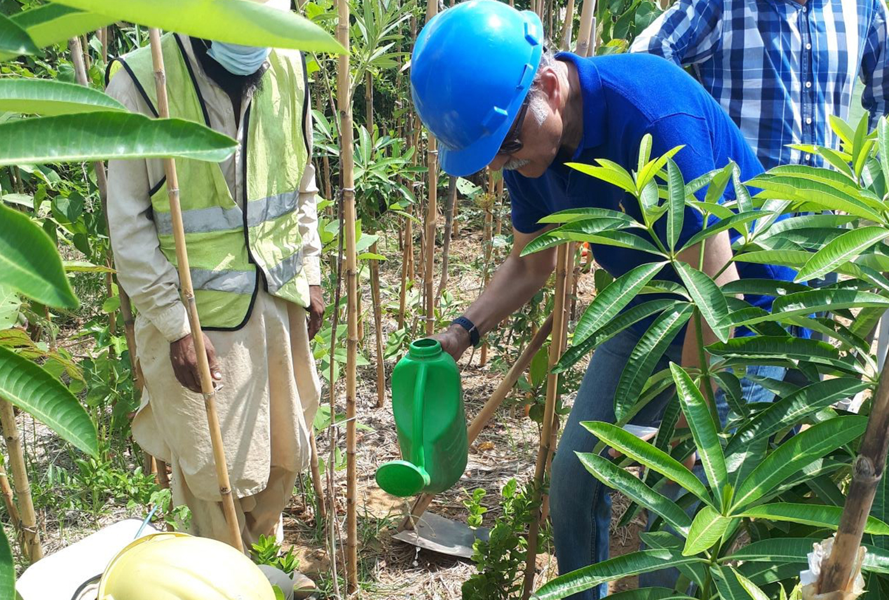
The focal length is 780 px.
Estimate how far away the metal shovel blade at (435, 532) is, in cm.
247.1
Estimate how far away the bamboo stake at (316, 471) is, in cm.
243.8
